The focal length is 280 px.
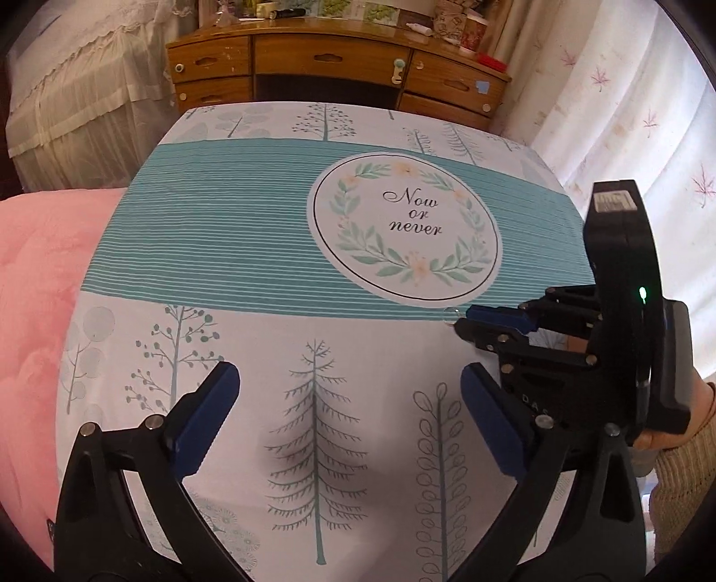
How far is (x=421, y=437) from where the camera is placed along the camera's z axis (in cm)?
16.2

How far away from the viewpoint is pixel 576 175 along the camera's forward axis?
1.448 ft

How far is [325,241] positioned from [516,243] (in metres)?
0.213

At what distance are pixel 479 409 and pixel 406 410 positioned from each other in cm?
9.3

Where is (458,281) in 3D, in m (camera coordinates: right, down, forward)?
(0.096, 0.000, 0.230)

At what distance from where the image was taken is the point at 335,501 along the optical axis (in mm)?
134

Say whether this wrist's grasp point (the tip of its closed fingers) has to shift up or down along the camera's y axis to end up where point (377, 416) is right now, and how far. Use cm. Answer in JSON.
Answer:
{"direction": "down", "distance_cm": 5.5}

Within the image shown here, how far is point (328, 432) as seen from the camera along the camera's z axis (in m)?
0.158

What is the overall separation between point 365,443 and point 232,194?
250mm

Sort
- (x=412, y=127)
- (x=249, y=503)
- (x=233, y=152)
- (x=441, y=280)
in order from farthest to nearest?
1. (x=412, y=127)
2. (x=233, y=152)
3. (x=441, y=280)
4. (x=249, y=503)

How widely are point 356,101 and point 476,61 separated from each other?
449 millimetres

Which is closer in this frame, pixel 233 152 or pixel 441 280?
pixel 441 280

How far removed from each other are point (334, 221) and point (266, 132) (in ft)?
0.607

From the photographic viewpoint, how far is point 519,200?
1.036 feet

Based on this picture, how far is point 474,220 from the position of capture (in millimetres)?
275

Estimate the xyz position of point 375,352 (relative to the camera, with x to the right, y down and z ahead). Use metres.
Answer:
(0.017, 0.050, 0.189)

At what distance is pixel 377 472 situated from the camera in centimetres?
14.7

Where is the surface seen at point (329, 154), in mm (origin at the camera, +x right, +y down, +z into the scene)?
(-26, -150, 298)

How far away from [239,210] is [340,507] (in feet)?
0.846

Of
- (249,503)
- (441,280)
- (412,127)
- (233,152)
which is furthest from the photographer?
(412,127)

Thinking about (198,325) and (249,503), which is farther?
(198,325)

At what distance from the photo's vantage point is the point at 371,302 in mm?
209

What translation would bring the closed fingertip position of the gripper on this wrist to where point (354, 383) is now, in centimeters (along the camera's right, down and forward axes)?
(0.3, 3.4, 4.6)

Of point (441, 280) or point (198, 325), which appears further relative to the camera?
point (441, 280)

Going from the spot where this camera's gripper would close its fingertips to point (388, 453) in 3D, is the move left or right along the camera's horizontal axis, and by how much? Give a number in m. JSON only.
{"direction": "right", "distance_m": 0.025}

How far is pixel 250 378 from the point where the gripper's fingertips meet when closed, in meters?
0.083

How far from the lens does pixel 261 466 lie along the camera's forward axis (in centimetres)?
13.9
